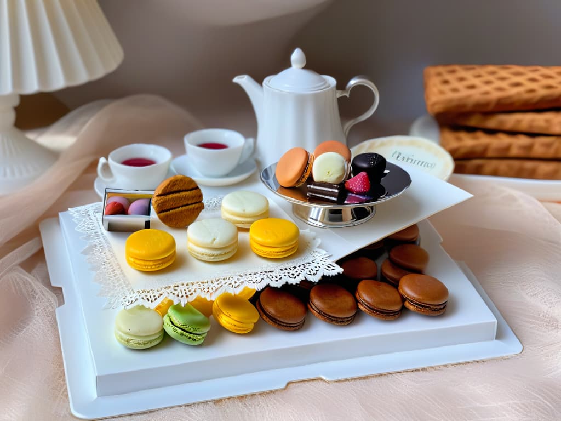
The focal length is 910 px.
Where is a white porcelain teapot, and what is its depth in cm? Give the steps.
Location: (298, 109)
Edges: (257, 117), (378, 94)
Apparent size = √((378 − 257)² + (117 − 94)²) = 123 px
Actual size ≈ 14.5 cm
Distance from the camera = focal length × actual size ÷ apparent size = 910 × 14.5 ÷ 123 = 107.3 cm
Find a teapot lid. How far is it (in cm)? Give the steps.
Location: (298, 76)
Edges: (271, 77), (326, 80)
Apparent size = √((326 − 271)² + (80 − 77)²) = 55 px
Actual size ≈ 6.5 cm
Distance from the camera = focal length × actual size ÷ apparent size = 910 × 6.5 ÷ 55 = 107.5 cm
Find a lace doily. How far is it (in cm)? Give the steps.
Location: (199, 286)
Edges: (87, 260), (341, 271)
Apparent size = √((341 − 87)² + (271 − 260)²) = 254 px
Actual size ≈ 24.7 cm
Distance from the camera = focal length × actual size ÷ apparent size = 910 × 24.7 ÷ 254 = 88.5 cm
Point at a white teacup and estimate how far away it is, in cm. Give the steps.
Location: (135, 166)
Edges: (97, 172), (170, 161)
Apparent size = √((170 − 97)² + (172 − 161)²) = 74 px
Actual size ≈ 8.6 cm
Distance from the camera = focal length × actual size ÷ apparent size = 910 × 8.6 ÷ 74 = 105.8 cm
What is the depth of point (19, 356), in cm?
89.1
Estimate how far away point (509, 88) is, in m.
1.165
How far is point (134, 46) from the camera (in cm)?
134.2
